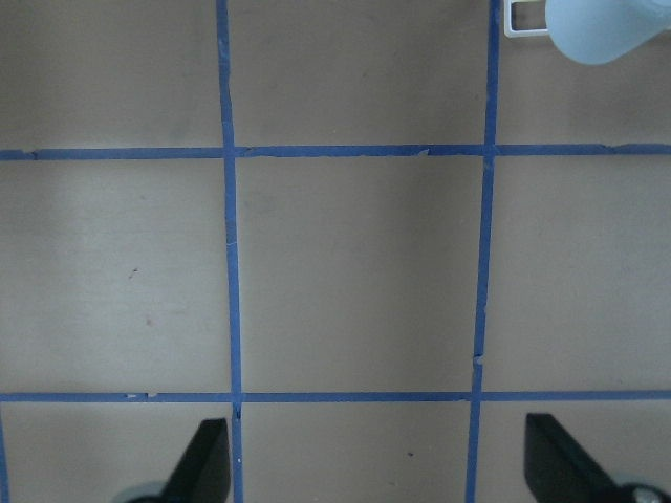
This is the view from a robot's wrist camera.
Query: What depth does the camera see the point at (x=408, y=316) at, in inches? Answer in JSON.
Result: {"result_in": 18.6}
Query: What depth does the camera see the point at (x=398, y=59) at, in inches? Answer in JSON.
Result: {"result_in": 17.0}
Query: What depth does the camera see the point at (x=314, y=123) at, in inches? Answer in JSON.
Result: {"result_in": 17.4}
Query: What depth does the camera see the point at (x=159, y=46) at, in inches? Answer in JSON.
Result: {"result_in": 17.0}
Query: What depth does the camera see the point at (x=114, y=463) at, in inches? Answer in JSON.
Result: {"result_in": 19.8}
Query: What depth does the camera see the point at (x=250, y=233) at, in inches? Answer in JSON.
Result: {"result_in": 18.1}
